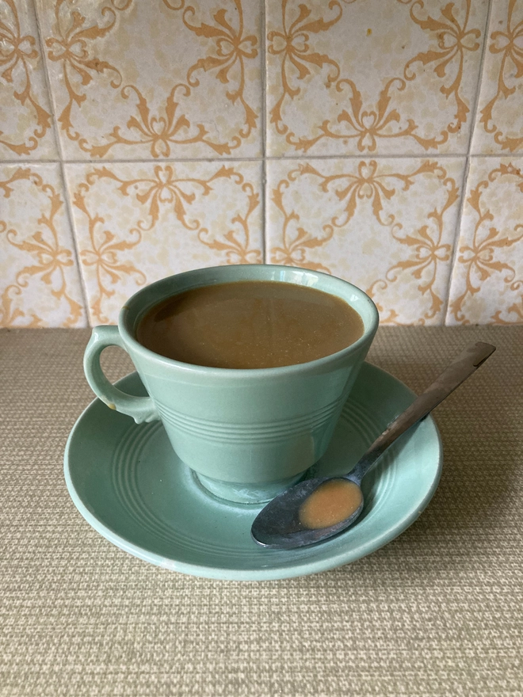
> Estimate the actual length of the pale green saucer at (216, 528). Use mm.
Measured end to end, the pale green saucer at (216, 528) is approximately 139mm.
> will need to grip the teacup at (236, 402), how wide is it
Use mm.
The width of the teacup at (236, 402) is 95mm.
> Q: distance between the tarnished metal spoon at (344, 491) and the teacup at (236, 402)? Use mm.
Measured in 3D, the distance from the tarnished metal spoon at (344, 491) to the teacup at (236, 402) is 63mm.
> At what distance from the camera does the tarnished metal spoon appear? Use mm.
The depth of the tarnished metal spoon is 312mm.
